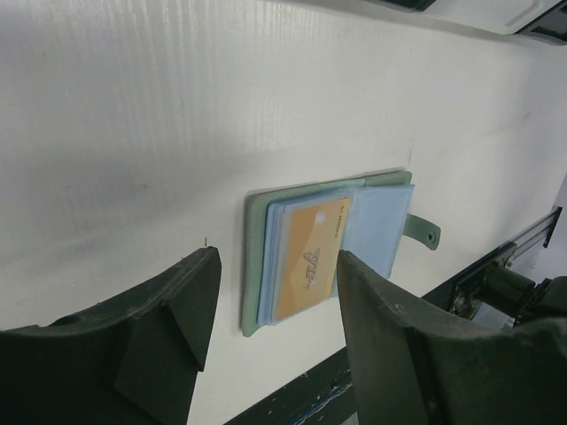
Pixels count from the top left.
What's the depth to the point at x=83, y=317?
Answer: approximately 74 mm
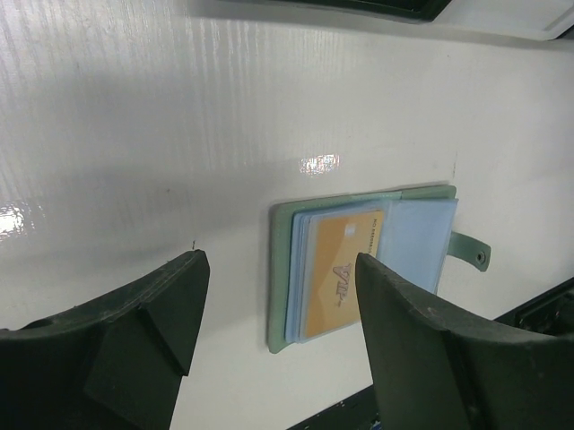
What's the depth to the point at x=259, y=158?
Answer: approximately 189 mm
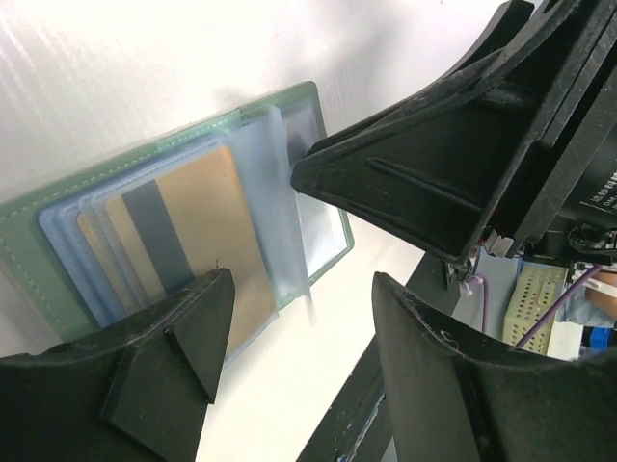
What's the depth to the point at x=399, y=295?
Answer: approximately 110 mm
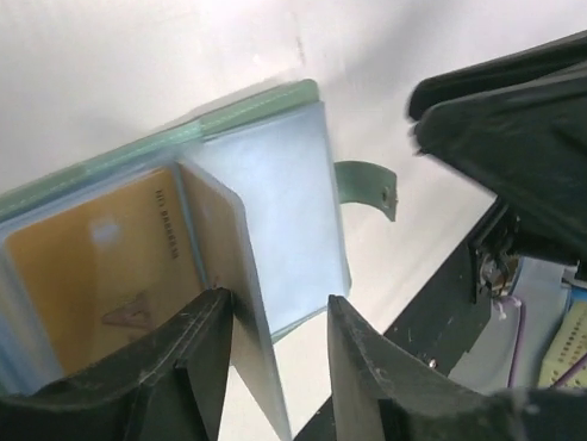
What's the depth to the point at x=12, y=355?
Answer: approximately 136 mm
